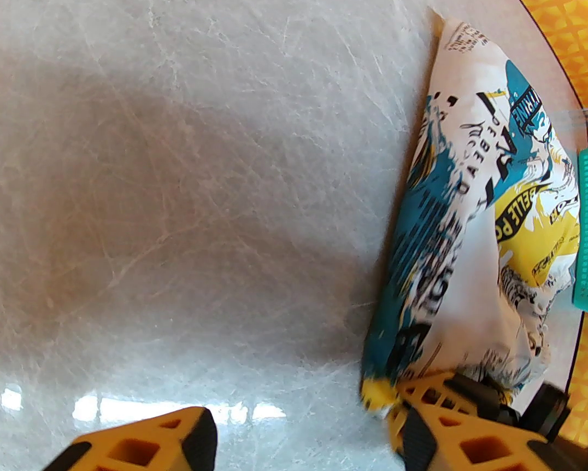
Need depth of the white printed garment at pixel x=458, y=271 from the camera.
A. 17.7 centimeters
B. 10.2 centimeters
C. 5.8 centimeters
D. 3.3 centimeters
A.
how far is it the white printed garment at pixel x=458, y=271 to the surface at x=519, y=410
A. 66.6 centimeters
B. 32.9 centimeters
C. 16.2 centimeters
B.
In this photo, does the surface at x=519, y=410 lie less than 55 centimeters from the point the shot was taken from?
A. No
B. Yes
B.
